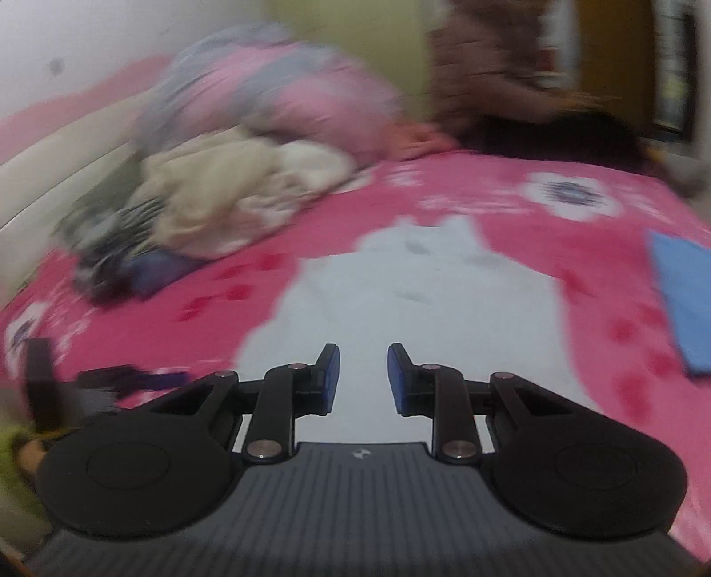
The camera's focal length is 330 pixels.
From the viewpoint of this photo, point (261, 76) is 713 mm away.
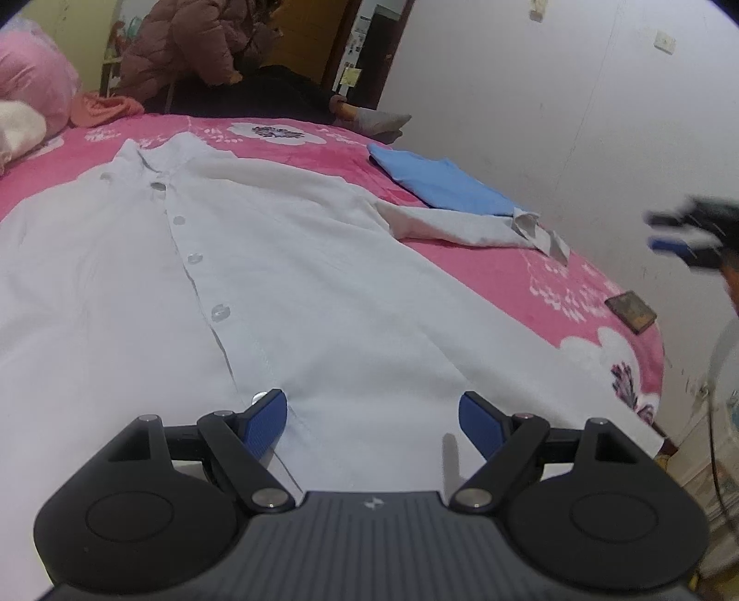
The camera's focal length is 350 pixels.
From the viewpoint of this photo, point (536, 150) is 1208 mm away.
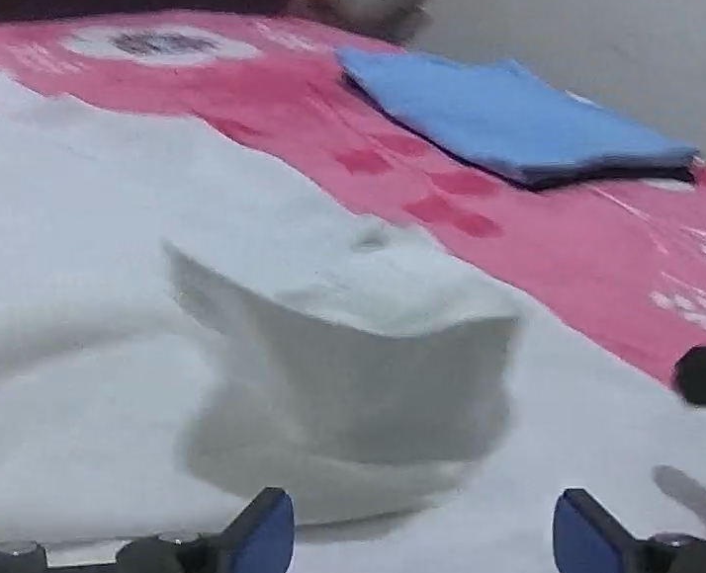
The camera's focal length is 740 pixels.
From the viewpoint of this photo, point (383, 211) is 401 mm away.
